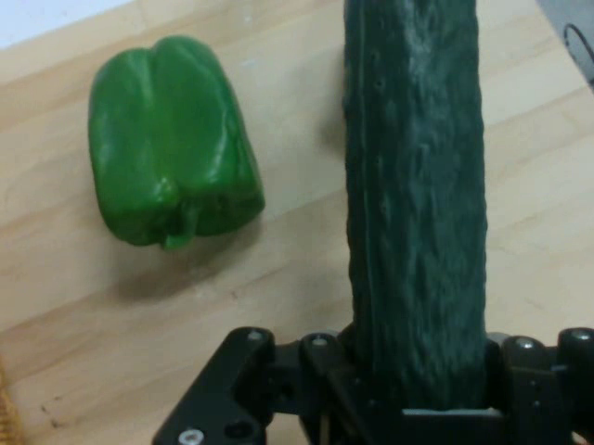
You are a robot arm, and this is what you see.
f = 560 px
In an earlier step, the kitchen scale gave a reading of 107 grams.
Q: Farther one, the green pepper @ column 171, row 153 or point column 317, row 359?
A: The green pepper @ column 171, row 153
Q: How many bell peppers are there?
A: There is one bell pepper.
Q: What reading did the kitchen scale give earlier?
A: The kitchen scale read 107 grams.
Q: How far away does the cucumber @ column 414, row 184 sit from the point where this was shot? Roughly is fine. Write numbers in words.
A: Twelve centimetres
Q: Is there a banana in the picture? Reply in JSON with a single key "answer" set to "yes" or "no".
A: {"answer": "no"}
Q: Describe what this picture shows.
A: A black gripper holds a dark green cucumber above a light wooden surface, with a green bell pepper lying to the left.
